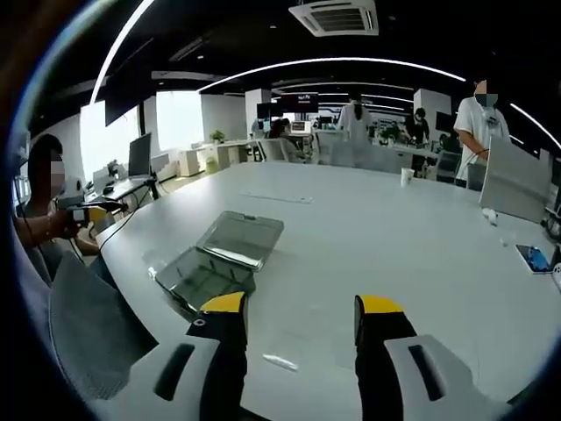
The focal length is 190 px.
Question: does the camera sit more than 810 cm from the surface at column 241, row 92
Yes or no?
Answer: no

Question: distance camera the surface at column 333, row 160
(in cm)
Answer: approximately 117.2 cm

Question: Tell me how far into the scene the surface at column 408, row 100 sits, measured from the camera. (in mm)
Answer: approximately 4327 mm

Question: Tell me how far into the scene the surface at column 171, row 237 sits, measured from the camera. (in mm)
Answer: approximately 460 mm

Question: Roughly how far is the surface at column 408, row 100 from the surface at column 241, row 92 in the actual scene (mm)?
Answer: approximately 5798 mm

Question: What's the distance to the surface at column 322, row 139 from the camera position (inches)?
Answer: approximately 77.0 in

